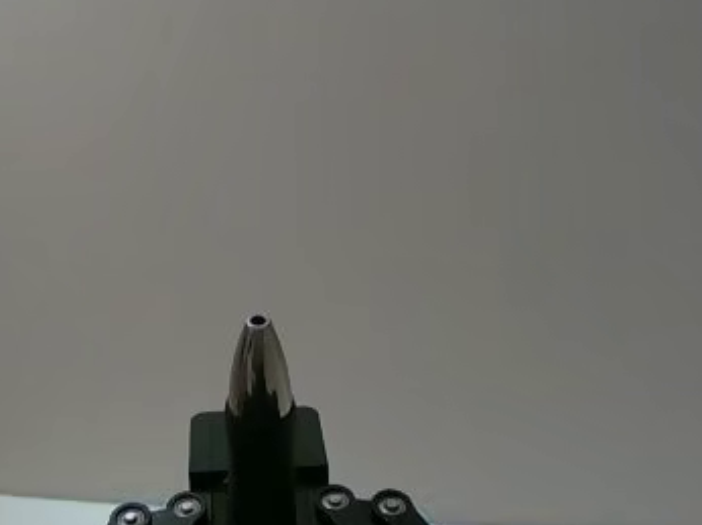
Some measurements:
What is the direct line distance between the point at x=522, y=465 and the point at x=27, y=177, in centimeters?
38 cm
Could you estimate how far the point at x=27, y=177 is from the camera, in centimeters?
56 cm
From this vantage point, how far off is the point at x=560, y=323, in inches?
17 in
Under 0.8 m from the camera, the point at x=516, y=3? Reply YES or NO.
YES
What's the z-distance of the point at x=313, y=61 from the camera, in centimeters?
42 cm
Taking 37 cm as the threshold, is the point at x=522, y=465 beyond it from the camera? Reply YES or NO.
YES
